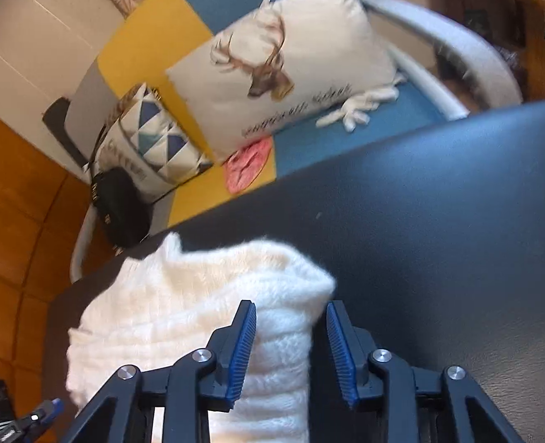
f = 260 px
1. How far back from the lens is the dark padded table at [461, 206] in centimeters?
13.9
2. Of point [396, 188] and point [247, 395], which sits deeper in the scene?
point [396, 188]
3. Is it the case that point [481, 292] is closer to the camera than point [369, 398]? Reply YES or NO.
NO
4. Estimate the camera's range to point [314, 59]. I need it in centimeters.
45.9
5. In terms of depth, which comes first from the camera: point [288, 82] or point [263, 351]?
point [263, 351]
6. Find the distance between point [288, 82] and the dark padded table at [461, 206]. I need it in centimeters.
47.9
